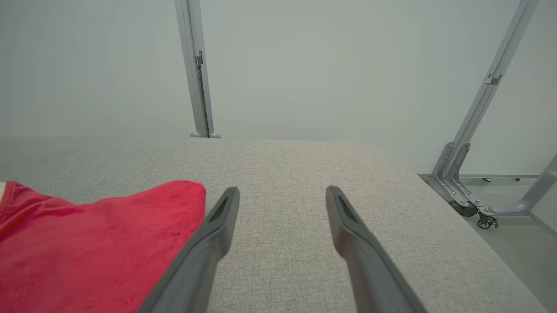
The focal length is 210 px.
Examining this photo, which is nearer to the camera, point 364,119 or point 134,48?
point 134,48

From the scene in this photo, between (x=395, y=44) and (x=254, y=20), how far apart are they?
0.44 m

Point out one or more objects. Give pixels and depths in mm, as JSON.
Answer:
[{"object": "garment", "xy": [96, 247], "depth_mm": 164}]

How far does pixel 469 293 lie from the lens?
0.672 feet

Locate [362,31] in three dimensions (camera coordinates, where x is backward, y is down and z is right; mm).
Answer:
(-640, -437, 257)

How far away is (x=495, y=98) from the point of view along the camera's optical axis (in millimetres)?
768

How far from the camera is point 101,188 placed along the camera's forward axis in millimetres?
279

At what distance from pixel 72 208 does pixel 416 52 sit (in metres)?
0.91

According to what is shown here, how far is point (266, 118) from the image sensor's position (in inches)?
30.75

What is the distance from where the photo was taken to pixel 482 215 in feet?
2.60

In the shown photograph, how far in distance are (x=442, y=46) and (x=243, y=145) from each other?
2.430 ft

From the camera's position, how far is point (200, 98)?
2.427 ft

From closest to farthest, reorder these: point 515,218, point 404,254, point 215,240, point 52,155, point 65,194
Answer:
point 215,240, point 404,254, point 65,194, point 52,155, point 515,218

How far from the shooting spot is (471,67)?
2.317ft

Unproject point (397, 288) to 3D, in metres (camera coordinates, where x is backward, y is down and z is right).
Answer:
(-0.061, 0.033, 0.034)

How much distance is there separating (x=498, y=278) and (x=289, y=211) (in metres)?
0.24

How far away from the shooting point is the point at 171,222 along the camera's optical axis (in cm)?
18.8

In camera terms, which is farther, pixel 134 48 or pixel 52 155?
pixel 134 48
